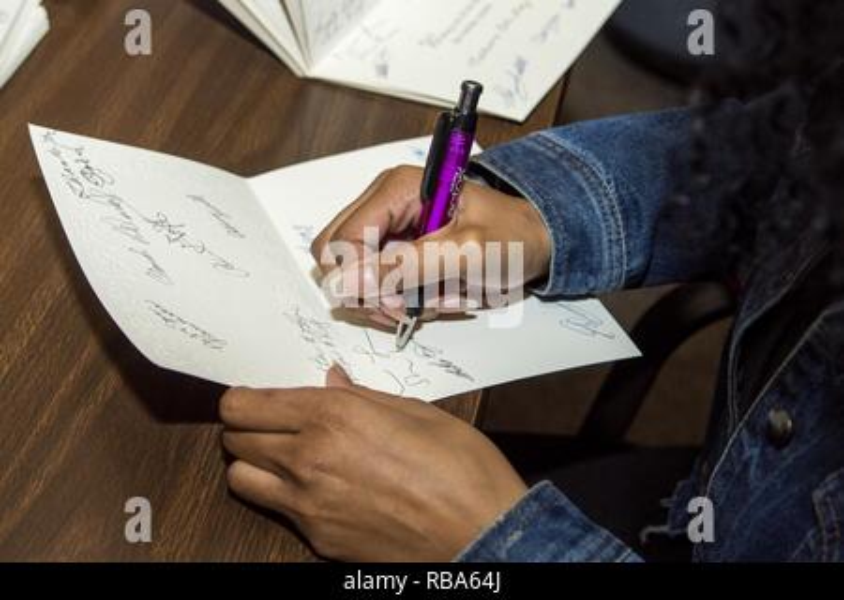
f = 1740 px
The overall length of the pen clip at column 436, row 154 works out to 4.0 cm.
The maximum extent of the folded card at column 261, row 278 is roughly 25.8 cm.
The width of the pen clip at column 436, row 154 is 0.7 cm.
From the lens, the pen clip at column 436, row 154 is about 75.9 cm away.
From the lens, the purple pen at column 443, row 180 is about 76.6 cm away.
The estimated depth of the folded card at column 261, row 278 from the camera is 76.1 cm.
